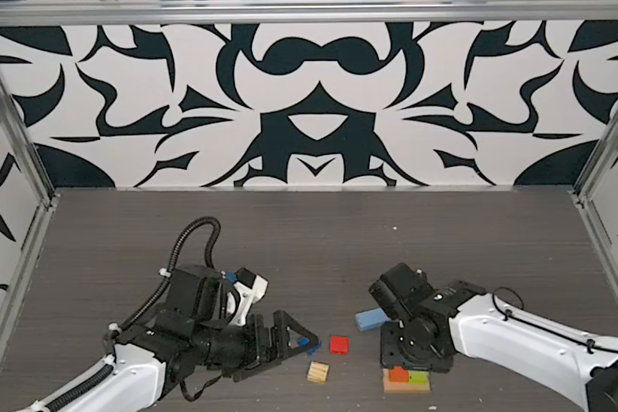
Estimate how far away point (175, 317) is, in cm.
69.2
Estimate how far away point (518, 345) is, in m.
0.572
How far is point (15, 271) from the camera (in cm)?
117.5
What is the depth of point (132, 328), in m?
0.653
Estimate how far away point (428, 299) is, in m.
0.684
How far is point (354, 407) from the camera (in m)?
0.925
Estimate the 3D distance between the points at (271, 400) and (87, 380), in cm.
44.9
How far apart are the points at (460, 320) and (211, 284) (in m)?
0.297
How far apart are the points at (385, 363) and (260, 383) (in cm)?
23.4
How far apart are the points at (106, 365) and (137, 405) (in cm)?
6.5
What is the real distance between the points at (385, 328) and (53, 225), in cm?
76.9
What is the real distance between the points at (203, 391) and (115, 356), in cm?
18.8
